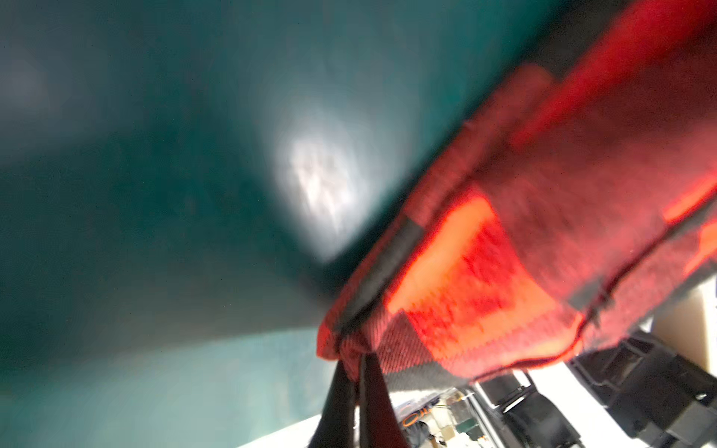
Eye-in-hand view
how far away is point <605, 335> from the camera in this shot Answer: ~97 mm.
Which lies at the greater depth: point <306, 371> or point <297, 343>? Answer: Point <306, 371>.
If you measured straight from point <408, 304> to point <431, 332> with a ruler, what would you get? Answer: ~13 mm.
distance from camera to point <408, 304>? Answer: ~89 mm.
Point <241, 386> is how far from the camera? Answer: ~103 mm.
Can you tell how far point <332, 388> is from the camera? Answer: ~72 mm.
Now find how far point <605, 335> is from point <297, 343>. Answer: ~120 mm.
